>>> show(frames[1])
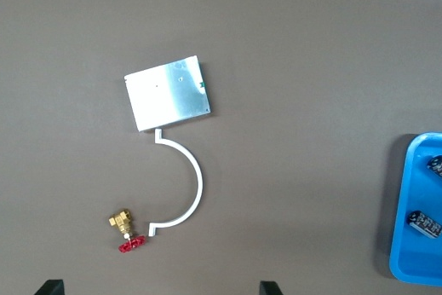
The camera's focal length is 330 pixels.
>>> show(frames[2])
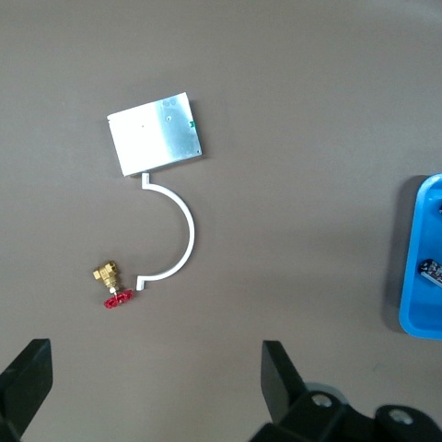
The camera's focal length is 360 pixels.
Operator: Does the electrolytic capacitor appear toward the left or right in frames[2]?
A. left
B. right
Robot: B. right
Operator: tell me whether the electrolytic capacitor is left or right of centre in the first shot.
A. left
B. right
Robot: B. right
